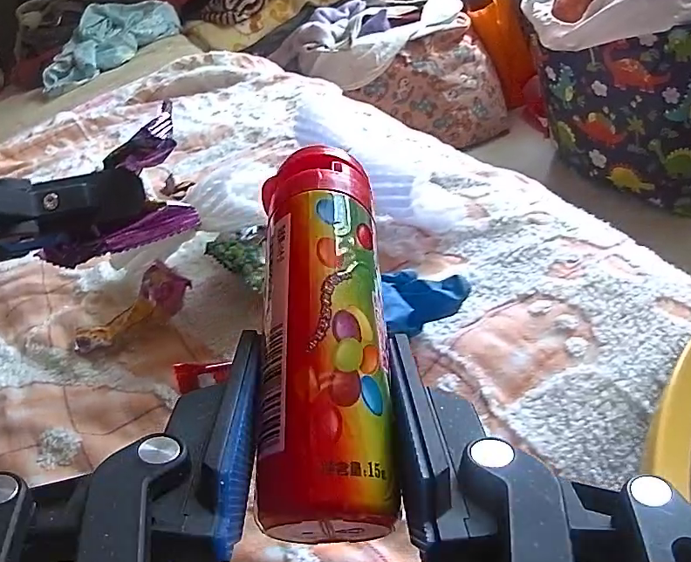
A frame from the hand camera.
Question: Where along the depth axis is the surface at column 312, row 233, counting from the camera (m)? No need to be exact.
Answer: 0.12 m.

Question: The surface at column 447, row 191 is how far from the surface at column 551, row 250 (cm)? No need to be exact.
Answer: 8 cm.

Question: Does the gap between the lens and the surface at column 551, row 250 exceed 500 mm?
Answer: Nope.

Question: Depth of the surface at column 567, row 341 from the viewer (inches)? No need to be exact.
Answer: 10 in.

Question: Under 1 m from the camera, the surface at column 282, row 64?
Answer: Nope.

